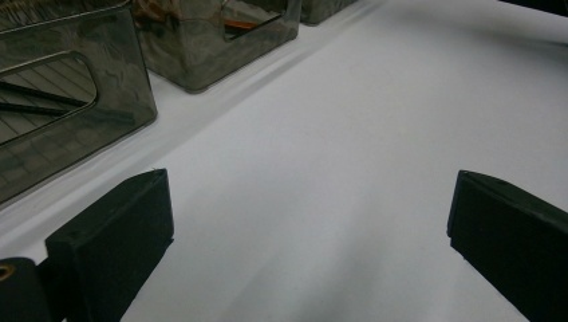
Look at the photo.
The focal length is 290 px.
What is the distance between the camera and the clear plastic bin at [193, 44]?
About 0.201 m.
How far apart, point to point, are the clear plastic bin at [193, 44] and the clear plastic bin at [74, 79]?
About 0.101 m, straight-line.
